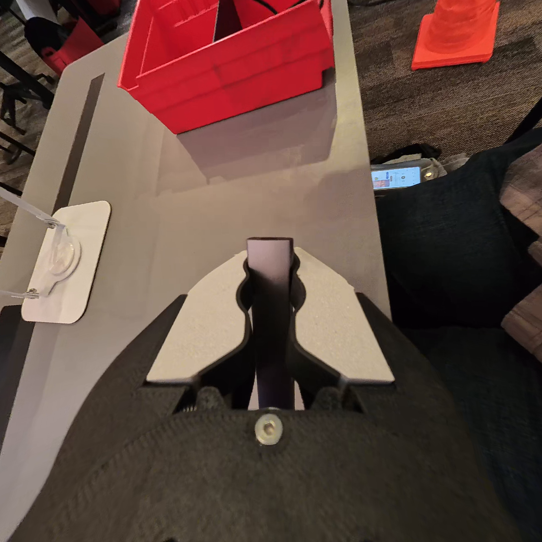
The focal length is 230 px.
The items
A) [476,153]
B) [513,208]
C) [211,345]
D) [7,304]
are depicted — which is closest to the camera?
[211,345]

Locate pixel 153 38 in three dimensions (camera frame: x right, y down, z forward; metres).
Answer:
(-0.199, -0.396, 0.387)

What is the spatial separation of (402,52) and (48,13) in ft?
10.948

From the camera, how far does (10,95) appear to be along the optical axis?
221.3 centimetres

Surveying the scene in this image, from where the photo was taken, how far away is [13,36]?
315.6 centimetres

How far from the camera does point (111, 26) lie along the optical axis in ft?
7.480

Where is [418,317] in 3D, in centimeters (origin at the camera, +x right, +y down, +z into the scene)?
(20.0, 6.3, 31.0)

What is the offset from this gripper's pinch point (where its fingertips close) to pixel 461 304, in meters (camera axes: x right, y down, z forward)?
(0.225, 0.050, 0.126)

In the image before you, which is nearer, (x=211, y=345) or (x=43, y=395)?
(x=211, y=345)

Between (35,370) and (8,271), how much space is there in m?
0.251

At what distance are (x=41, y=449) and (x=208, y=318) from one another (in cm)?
46.7

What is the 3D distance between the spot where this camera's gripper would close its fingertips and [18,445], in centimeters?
51.7

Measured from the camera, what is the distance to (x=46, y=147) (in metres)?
0.565

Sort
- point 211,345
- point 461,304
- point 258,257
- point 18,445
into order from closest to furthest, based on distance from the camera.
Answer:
point 211,345
point 258,257
point 461,304
point 18,445

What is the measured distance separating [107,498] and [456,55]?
1.570 meters

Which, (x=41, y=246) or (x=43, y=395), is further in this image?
(x=41, y=246)

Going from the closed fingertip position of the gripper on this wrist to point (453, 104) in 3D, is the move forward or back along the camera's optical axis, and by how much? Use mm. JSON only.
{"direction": "forward", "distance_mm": 824}

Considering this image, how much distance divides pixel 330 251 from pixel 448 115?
3.812 ft

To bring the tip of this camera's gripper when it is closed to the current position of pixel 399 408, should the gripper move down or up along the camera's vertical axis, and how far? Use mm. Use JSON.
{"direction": "down", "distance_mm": 44}

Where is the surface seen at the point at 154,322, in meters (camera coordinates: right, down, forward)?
(-0.041, 0.018, 0.080)

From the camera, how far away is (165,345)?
2.81 inches

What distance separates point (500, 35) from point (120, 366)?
68.16 inches

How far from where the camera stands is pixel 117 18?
2.305 m

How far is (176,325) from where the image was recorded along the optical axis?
78 millimetres

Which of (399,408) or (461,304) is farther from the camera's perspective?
(461,304)

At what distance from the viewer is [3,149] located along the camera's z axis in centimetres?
216.1

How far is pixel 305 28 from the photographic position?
260 millimetres
